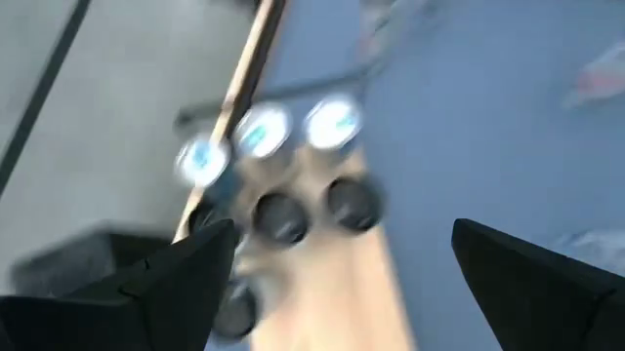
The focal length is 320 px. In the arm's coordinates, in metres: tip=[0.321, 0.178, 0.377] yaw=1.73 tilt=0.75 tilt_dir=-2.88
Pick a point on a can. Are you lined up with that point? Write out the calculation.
Can: pixel (264, 140)
Spot straight below the gripper: (347, 288)
Offset right in the image: about -0.084 m
Offset up in the image: about 0.143 m
Image right, in the arm's axes = (cos(yaw), sin(yaw)) = (cos(1.73), sin(1.73)) = (-0.159, 0.987)
Image up, in the arm's axes = (-sin(yaw), cos(yaw)) = (-0.987, -0.159)
Move = offset right * image right + offset up * image up = -0.084 * (-0.159, 0.987) + 0.143 * (-0.987, -0.159) = (-0.128, -0.106) m
New position = tip + move = (0.321, 0.178) + (-0.128, -0.106) = (0.193, 0.072) m
Distance to move = sqrt((-0.128)^2 + (-0.106)^2) = 0.166 m
Lined up (within 0.02 m)? 0.166 >= 0.02, so no
